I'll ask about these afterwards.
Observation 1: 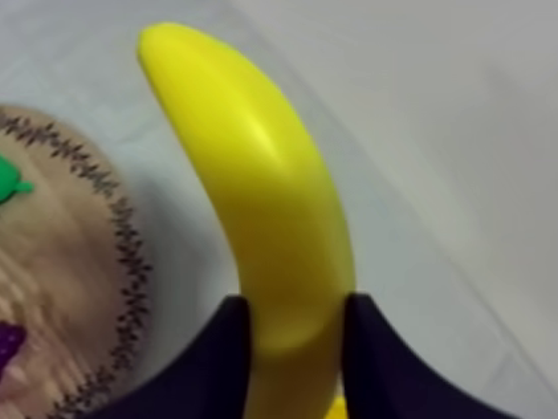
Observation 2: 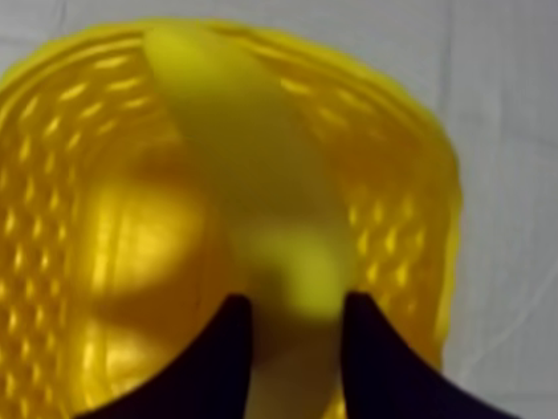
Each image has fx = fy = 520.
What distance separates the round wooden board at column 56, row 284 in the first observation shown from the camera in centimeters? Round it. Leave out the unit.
40
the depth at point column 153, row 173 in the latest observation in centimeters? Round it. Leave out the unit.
27
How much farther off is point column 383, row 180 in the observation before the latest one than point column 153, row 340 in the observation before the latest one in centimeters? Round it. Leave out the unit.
12
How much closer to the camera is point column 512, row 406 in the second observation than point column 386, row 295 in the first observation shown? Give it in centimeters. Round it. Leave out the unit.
21
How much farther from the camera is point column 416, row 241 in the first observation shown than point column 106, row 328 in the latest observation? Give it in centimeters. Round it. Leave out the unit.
28
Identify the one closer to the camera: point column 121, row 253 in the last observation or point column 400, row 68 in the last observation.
point column 121, row 253 in the last observation
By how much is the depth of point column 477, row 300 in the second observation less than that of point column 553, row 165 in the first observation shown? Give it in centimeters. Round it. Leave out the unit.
13
